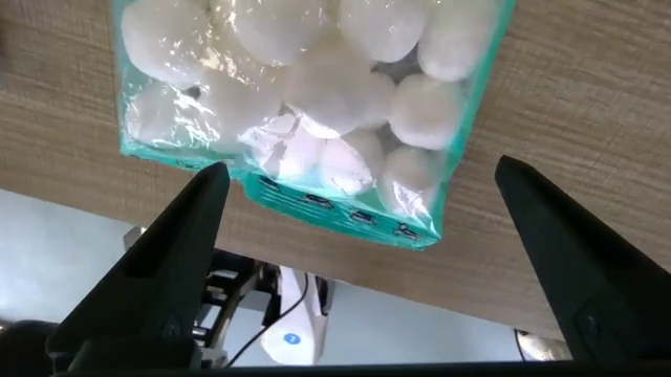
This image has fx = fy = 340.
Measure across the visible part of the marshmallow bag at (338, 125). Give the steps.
Physical span ~ 12.8 cm
Endpoints: (120, 125), (471, 125)
Span in the image = 471 - 120 = 351 px
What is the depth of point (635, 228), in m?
0.155
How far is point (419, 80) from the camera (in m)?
0.108
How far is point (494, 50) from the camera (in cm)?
10.6
